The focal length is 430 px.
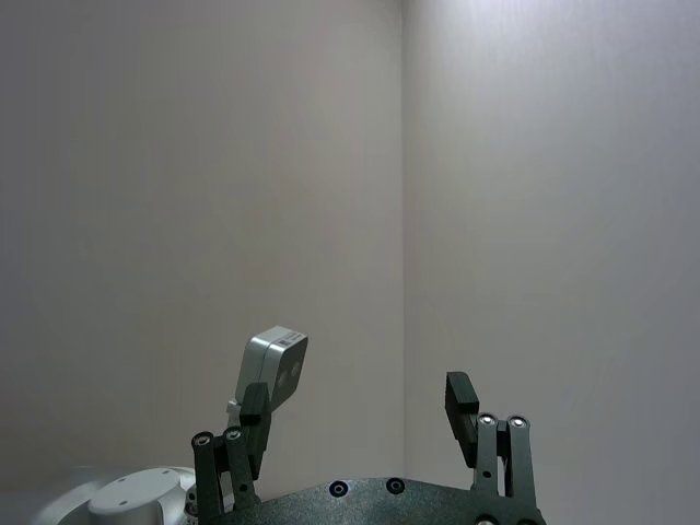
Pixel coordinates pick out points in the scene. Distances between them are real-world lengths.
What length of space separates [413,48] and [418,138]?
0.232 m

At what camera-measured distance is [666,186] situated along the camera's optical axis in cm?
37.1

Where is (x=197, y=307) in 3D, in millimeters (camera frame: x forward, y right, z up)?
(847, -295, -89)

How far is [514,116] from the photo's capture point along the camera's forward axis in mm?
602

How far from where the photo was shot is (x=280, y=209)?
3.022ft

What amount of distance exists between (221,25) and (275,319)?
25.16 inches

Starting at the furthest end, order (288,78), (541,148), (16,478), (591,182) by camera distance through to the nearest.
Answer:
(288,78), (16,478), (541,148), (591,182)

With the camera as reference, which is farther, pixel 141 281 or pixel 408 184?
pixel 408 184

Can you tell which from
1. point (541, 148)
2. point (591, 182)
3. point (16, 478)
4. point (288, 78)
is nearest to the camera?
point (591, 182)

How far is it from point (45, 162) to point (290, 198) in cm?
46.1

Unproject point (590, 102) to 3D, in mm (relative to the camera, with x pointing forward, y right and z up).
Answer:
(462, 263, 174)

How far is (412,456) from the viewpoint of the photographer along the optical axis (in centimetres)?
88.1

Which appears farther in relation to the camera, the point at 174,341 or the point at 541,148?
the point at 174,341

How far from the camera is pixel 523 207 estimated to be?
57.2 centimetres

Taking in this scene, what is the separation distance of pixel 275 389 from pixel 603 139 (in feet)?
1.364

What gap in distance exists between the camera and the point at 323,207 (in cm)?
95.1

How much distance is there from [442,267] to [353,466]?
0.463m

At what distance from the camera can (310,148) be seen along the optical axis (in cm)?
95.8

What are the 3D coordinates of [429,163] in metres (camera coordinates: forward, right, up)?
(0.882, 0.168, 0.204)

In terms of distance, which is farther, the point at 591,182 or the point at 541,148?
the point at 541,148

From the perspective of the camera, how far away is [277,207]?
0.919 meters

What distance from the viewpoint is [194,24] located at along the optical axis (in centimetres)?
89.9

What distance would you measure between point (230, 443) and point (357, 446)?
847 mm
